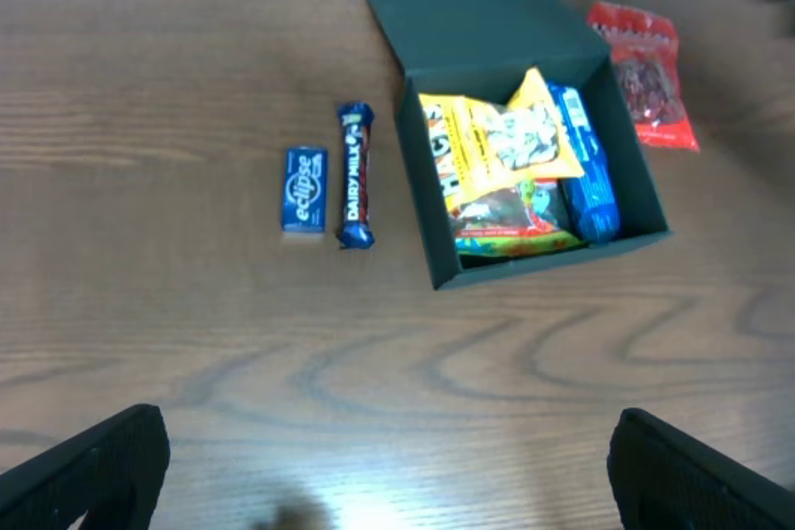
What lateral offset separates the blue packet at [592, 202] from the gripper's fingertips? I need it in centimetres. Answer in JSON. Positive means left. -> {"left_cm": -19.6}
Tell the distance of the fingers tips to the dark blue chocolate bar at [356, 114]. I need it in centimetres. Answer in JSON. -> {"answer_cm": 41.0}
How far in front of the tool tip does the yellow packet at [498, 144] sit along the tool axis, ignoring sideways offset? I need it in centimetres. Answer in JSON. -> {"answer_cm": 37.5}
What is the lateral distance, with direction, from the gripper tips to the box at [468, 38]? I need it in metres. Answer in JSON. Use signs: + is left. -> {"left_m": -0.079}
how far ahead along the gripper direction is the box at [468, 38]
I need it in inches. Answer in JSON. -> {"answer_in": 17.1}
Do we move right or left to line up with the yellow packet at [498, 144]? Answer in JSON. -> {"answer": "right"}
